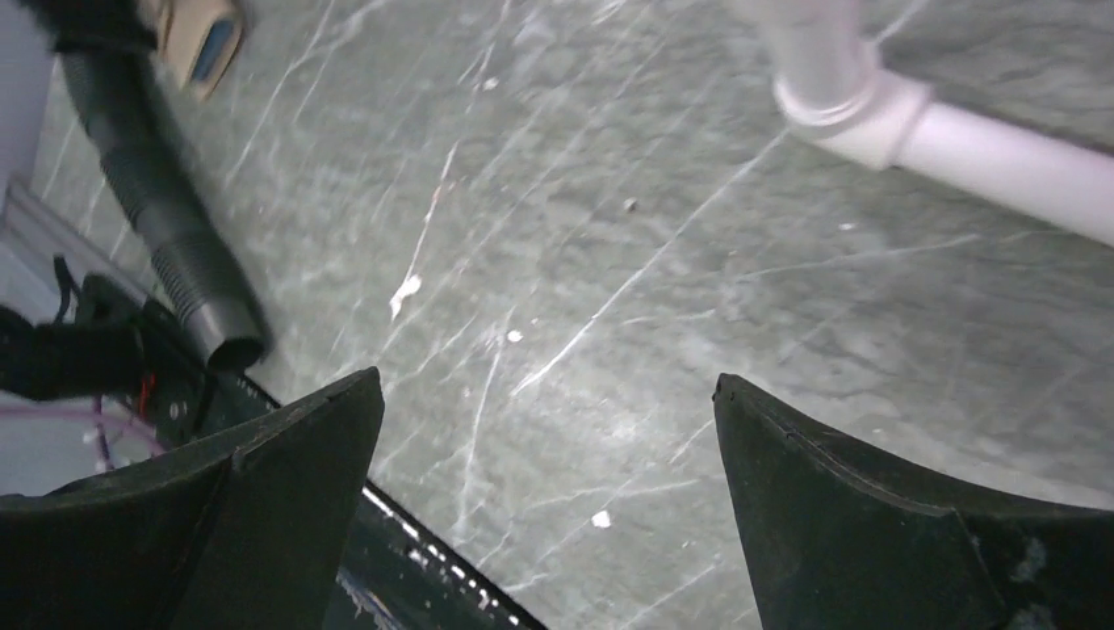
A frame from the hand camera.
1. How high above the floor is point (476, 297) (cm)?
0.0 cm
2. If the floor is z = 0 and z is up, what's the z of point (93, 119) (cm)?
4.2 cm
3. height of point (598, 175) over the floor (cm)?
0.0 cm
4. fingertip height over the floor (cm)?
13.7 cm
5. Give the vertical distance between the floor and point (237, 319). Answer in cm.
2.7 cm
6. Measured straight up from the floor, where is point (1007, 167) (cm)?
2.6 cm
